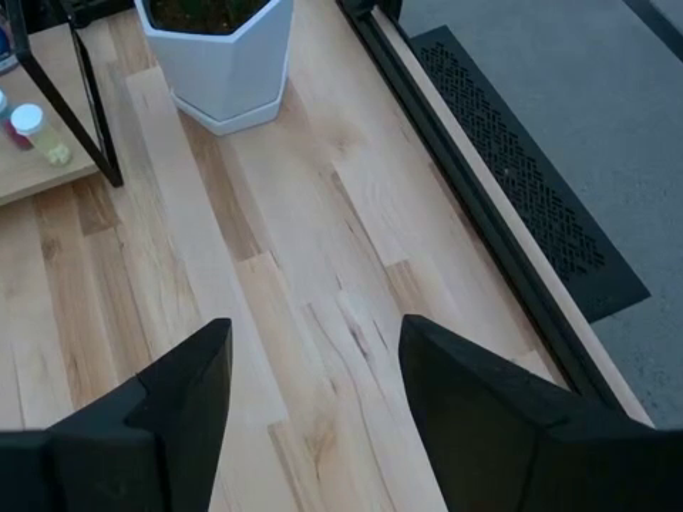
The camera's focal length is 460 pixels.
How far do the arm's fingertips sit from the plant pot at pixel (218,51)? 331 millimeters
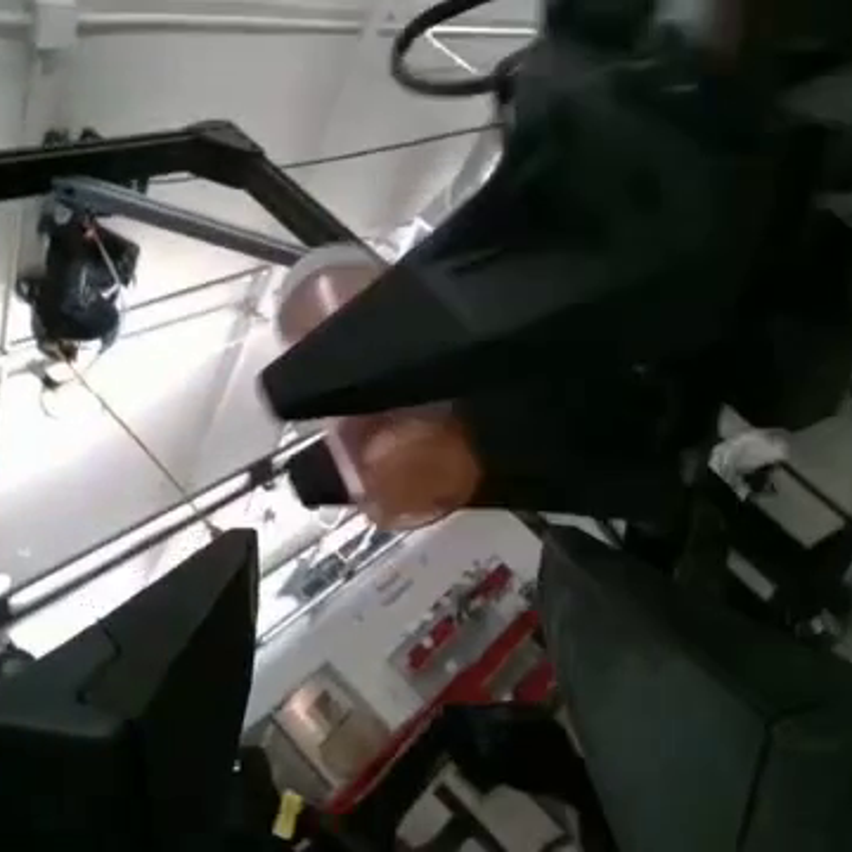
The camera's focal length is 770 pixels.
How far do the arm's fingertips sit from the bottle at pixel (389,450)? 30 millimeters
